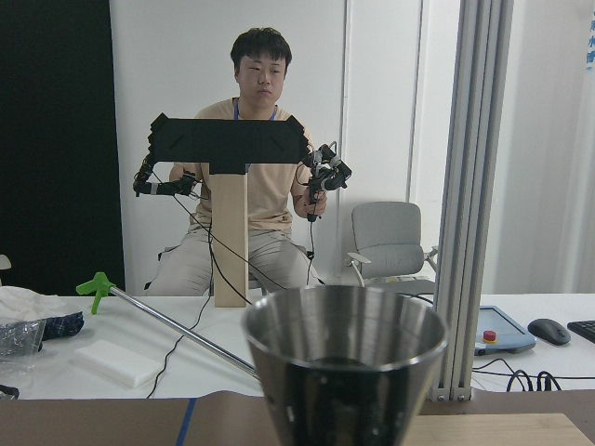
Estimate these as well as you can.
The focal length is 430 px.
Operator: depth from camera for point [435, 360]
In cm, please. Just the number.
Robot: 27
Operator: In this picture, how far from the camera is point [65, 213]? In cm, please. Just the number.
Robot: 233
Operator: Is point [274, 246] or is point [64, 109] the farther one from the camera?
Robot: point [64, 109]
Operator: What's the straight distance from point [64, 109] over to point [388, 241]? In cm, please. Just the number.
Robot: 189
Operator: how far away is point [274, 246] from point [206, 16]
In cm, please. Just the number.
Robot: 143
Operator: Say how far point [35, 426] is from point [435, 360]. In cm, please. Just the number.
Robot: 59
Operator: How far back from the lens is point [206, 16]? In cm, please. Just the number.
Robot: 231
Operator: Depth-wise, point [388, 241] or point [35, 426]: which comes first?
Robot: point [35, 426]
